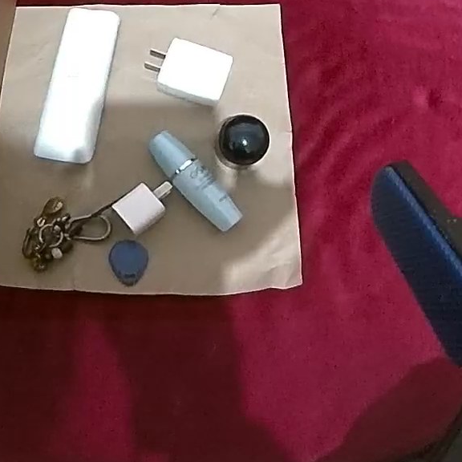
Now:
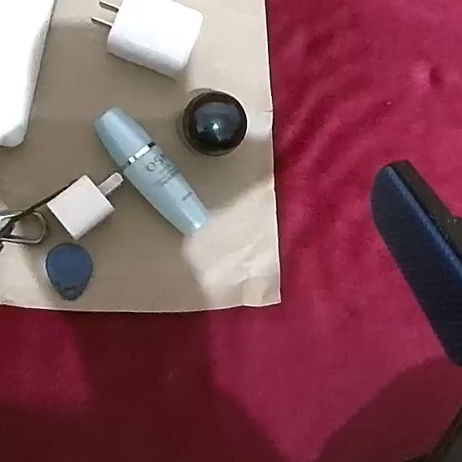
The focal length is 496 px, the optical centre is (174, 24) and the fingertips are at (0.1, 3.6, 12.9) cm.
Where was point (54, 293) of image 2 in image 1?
[115, 280]
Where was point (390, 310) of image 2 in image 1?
[403, 297]
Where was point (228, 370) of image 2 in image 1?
[262, 344]
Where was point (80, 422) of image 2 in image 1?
[134, 390]
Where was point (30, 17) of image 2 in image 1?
[94, 63]
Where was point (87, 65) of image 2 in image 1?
[142, 98]
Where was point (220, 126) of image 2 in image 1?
[248, 141]
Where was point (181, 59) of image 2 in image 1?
[216, 93]
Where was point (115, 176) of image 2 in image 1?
[166, 184]
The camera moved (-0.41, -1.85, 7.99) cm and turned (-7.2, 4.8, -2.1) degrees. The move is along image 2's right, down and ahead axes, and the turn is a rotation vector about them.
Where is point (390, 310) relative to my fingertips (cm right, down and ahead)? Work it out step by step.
Match in image 1: (403, 297)
Lens distortion: noticeable, but triangulation still works here
With the camera's turn undone = (403, 297) rotated by (7.2, -4.8, 2.1) degrees = (335, 220)
Disparity in y = 220 - 310 = -90 px
Pixels from centre = 220 - 24 = 196 px
Depth = (focal length * move down - pixels from centre * move ahead) / disparity = (496 * (-1.85) - 196 * 7.99) / (-90) = (-917.6 - 1566.04) / (-90) = -2483.64 / (-90) = 27.6 cm
Right of the camera ~ 14.8 cm
Down from the camera ~ 19.6 cm
From the fingertips = (right, down, depth) - fingertips = (14.8, 19.6, 27.6) - (0.1, 3.6, 12.9) = (14.7, 16.0, 14.7) cm
Would closing now pinch that exact spot? no
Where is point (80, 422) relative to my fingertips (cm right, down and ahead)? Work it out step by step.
Match in image 1: (134, 390)
Lens distortion: too large to triangulate
Depth by eye ~ 21.8 cm
Right of the camera ~ -5.5 cm
Down from the camera ~ 23.4 cm
From the fingertips = (right, down, depth) - fingertips = (-5.5, 23.4, 21.8) - (0.1, 3.6, 12.9) = (-5.6, 19.8, 8.9) cm
Would closing now pinch that exact spot? no
